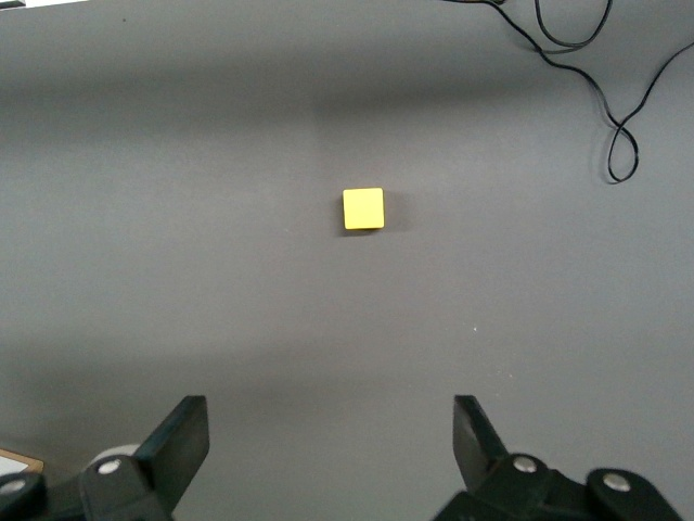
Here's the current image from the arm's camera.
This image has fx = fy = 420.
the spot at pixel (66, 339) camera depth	0.63 metres.
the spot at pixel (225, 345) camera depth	0.62 metres.
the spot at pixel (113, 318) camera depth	0.63 metres.
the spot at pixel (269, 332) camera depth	0.61 metres.
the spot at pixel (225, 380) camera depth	0.63 metres.
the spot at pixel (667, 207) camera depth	0.56 metres.
